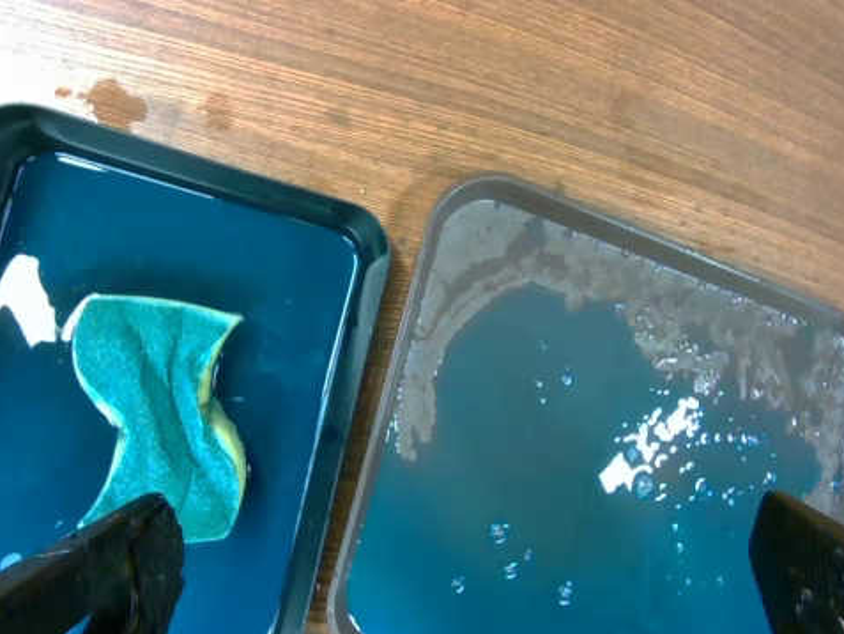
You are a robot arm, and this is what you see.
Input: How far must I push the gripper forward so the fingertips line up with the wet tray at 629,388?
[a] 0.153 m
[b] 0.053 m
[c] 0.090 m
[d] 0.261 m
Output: [d] 0.261 m
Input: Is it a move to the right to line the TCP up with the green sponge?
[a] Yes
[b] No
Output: [b] No
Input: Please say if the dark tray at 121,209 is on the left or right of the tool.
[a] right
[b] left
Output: [b] left
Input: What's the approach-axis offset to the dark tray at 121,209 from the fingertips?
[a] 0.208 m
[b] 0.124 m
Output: [a] 0.208 m
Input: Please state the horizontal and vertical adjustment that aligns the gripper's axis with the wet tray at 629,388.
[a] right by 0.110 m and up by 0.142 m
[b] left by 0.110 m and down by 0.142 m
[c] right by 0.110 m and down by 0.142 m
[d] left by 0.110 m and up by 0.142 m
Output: [c] right by 0.110 m and down by 0.142 m
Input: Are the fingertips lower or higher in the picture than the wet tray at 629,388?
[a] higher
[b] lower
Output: [b] lower
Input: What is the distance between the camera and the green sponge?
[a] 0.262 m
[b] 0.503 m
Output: [a] 0.262 m
